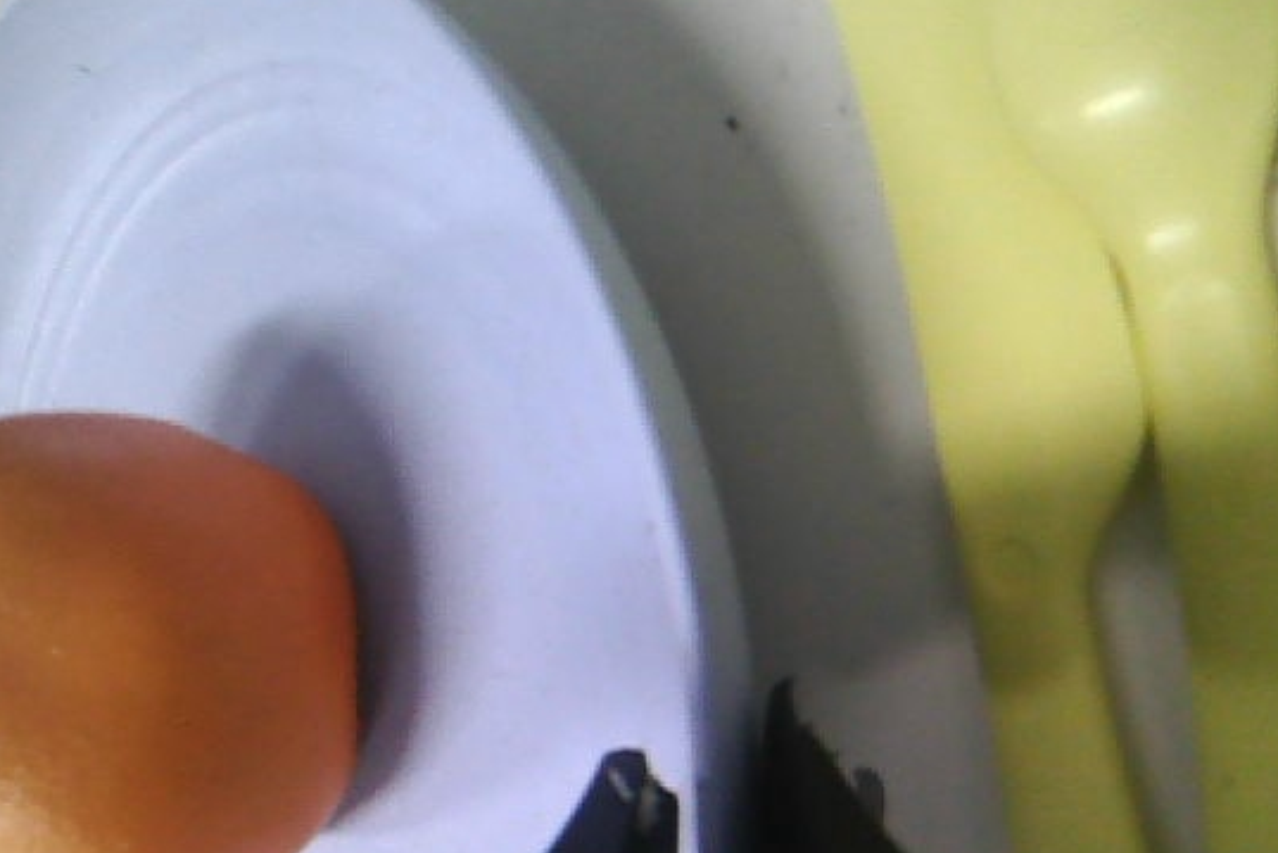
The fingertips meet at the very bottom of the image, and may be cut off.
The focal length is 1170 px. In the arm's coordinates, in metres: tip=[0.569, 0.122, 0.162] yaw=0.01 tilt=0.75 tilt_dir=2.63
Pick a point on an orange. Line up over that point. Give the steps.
Orange: at (146, 604)
Going straight down, the gripper lands at: (854, 781)
Offset right in the picture ≈ -0.056 m
Offset up in the picture ≈ 0.024 m
Picture right, in the arm's axes = (cos(yaw), sin(yaw)) = (cos(0.01), sin(0.01)) = (1.000, 0.010)
Picture up, in the arm's axes = (-sin(yaw), cos(yaw)) = (-0.010, 1.000)
Move = offset right × picture right + offset up × picture up = -0.056 × (1.000, 0.010) + 0.024 × (-0.010, 1.000) = (-0.056, 0.023) m
Goal = tip + move = (0.569, 0.122) + (-0.056, 0.023) = (0.513, 0.145) m
Length of the move = √((-0.056)² + 0.023²) = 0.061 m
Lined up to begin with (within 0.02 m)? 0.061 ≥ 0.02, so no
